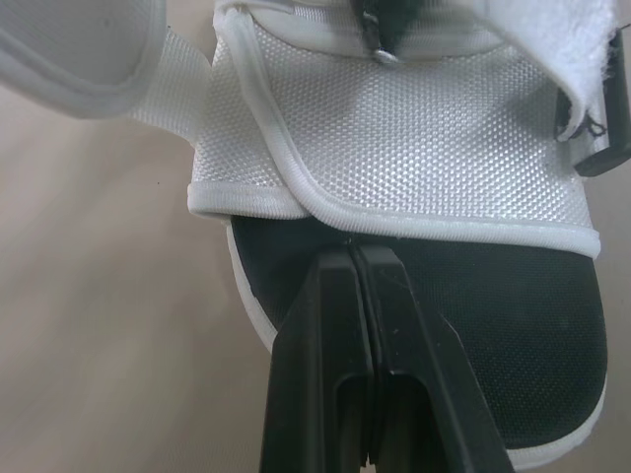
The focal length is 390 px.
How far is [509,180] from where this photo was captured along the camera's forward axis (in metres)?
0.099

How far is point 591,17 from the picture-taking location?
0.250ft

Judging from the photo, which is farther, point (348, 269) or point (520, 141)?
point (520, 141)

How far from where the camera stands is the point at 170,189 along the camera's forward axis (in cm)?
12.5

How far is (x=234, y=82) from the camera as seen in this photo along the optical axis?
0.337 feet

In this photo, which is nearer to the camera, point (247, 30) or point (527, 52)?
point (527, 52)

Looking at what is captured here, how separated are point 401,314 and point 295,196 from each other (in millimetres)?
43

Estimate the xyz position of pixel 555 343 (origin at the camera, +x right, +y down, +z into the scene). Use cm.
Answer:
(5.6, 2.4, 8.9)

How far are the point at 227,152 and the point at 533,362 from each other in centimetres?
8.9

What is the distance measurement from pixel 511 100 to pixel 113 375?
0.127 metres

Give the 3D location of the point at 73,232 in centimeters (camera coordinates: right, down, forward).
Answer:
(-7.4, -0.2, 11.8)

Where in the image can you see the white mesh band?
(414, 147)

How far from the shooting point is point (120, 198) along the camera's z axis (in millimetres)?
124

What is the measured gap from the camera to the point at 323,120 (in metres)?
0.099

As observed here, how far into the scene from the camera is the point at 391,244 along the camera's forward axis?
0.309 ft

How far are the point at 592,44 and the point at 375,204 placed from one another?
0.056m

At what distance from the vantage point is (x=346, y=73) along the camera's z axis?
9.9 centimetres
